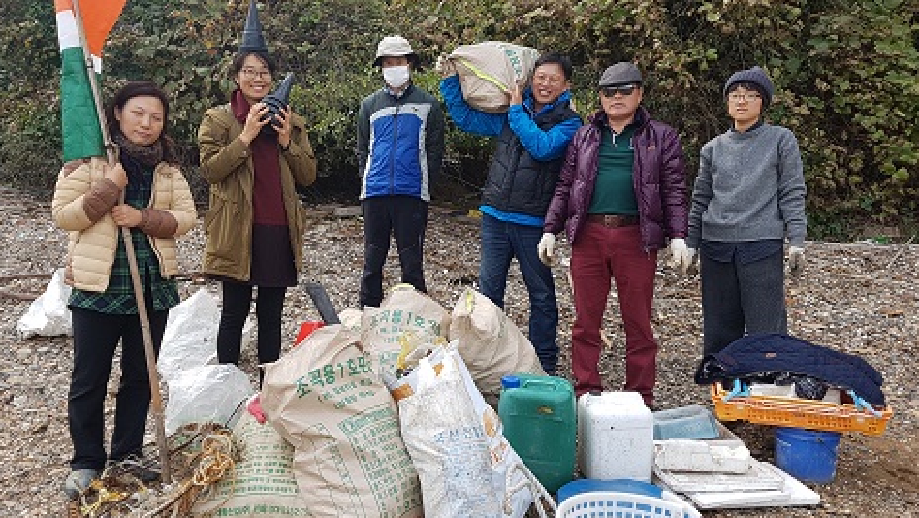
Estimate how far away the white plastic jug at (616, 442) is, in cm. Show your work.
Endpoints: (615, 391), (615, 479)
True size ≈ 34.4 cm
Size in pixels = 479 - 391 = 88 px
Focal length ≈ 820 px
Distance from the camera = focal length · true size / size in pixels = 820 · 34.4 / 88 = 320.5 cm
